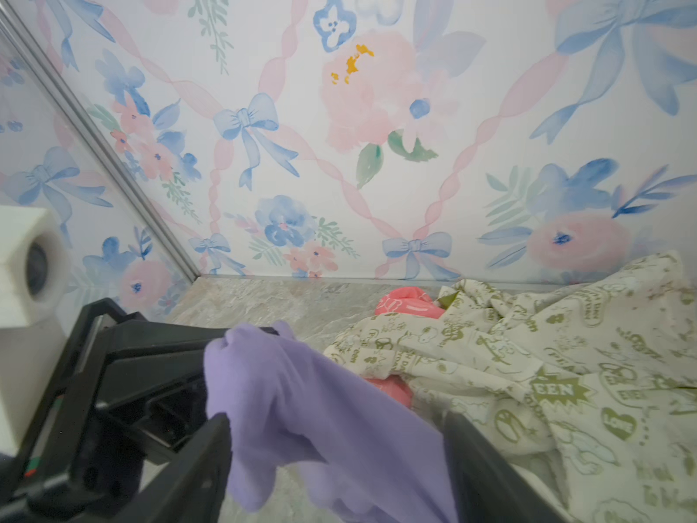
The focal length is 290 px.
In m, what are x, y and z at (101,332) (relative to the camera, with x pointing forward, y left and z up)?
(0.143, 0.125, -0.033)

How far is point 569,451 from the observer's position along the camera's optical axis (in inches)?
10.92

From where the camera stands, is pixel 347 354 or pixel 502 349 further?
pixel 347 354

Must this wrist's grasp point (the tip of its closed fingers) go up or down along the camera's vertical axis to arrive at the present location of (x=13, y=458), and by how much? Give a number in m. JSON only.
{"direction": "down", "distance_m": 0.021}

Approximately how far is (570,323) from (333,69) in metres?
0.47

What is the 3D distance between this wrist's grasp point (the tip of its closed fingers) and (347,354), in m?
0.37

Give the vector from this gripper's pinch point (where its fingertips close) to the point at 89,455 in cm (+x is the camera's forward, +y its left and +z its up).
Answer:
(1.8, 9.8, -2.1)

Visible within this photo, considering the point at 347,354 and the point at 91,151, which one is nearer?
the point at 347,354

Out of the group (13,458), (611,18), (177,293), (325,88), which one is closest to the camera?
(13,458)

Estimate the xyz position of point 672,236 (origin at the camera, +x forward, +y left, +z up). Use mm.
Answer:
(479, -506, 36)

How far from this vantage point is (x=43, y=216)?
101 millimetres

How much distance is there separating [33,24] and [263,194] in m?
0.51

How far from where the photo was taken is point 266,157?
588mm

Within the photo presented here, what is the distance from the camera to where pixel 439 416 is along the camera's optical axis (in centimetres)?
34.7

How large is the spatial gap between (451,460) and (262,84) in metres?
0.57

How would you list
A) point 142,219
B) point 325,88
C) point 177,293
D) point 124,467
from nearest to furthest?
point 124,467 < point 325,88 < point 142,219 < point 177,293

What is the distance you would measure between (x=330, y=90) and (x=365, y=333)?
377mm

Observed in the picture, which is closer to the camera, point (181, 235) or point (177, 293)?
point (181, 235)

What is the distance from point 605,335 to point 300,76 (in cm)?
55.2

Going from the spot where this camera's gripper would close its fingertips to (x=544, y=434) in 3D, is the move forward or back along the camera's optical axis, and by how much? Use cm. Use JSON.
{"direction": "forward", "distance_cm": 19.3}

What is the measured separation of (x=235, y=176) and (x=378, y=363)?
47.9 cm

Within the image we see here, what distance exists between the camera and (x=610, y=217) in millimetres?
486

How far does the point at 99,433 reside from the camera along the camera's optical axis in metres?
0.12

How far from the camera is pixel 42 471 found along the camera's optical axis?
0.333ft

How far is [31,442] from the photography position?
0.11m

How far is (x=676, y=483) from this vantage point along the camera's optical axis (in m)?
0.27

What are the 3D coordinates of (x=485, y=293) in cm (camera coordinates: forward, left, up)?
(50.8, -23.2, -5.2)
